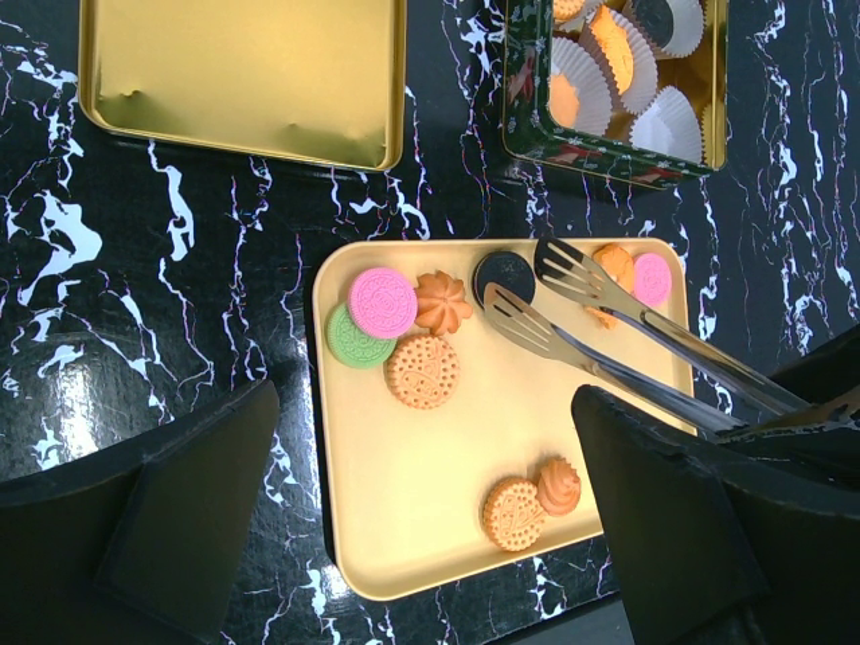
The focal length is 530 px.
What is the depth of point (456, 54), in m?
0.365
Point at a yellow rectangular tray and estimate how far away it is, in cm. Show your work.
Pixel: (300, 81)
Endpoints: (79, 85), (405, 85)
Size in the image = 405 - 79 = 326 px
Real size ≈ 18.4 cm
Depth = focal length * real size / size in the image = 530 * 18.4 / 326 = 29.9 cm
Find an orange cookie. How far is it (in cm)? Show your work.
Pixel: (515, 516)
Endpoints: (513, 477), (513, 550)
Size in the image = 550 - 477 = 73 px
Real size ≈ 4.9 cm
Depth = focal length * real size / size in the image = 530 * 4.9 / 73 = 35.6 cm
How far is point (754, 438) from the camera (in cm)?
24.0
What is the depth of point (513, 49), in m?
0.368
